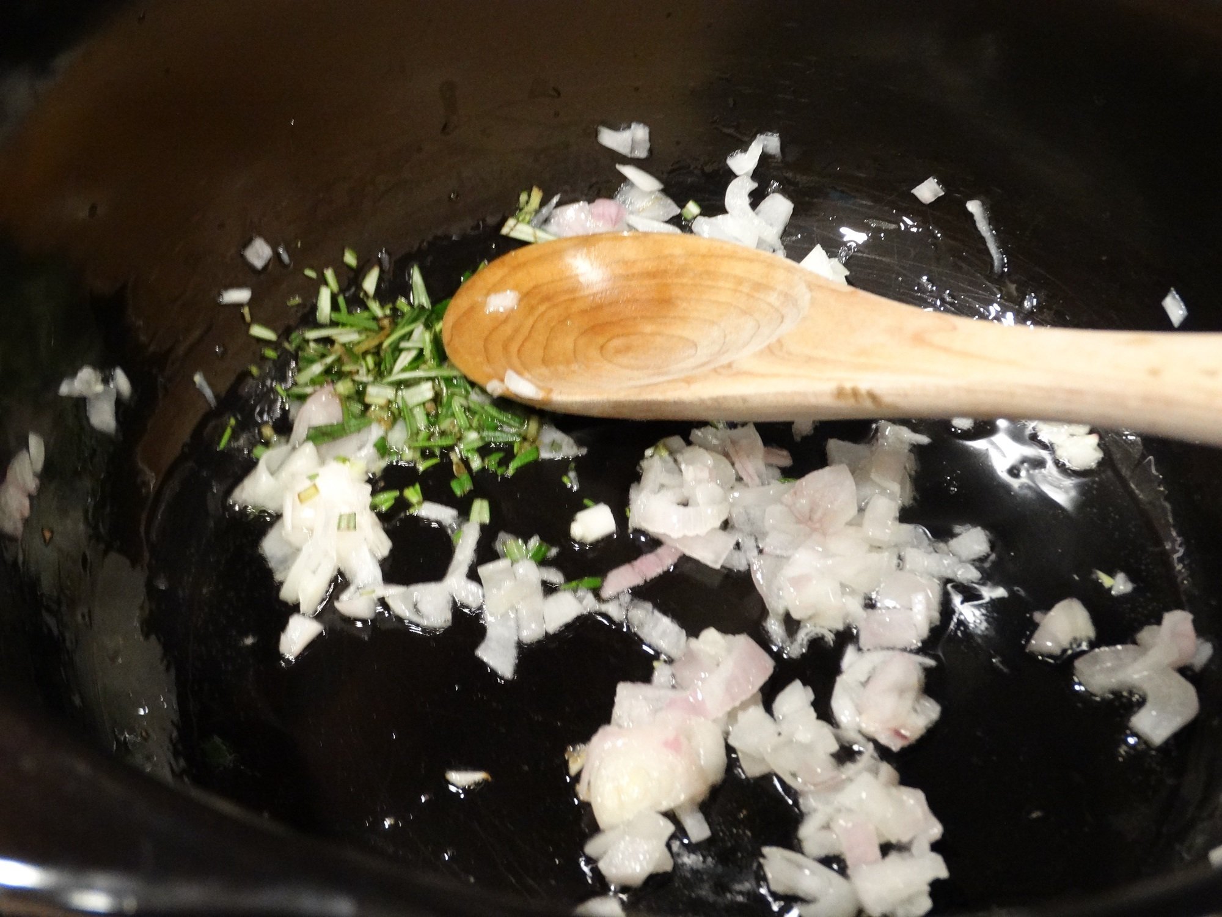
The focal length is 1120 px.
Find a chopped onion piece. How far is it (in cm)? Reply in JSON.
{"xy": [633, 850], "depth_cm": 18.5}
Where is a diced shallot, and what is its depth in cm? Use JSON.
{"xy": [1150, 675], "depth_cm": 20.2}
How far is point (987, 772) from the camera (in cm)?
19.7
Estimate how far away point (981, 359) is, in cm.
18.2
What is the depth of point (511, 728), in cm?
20.2
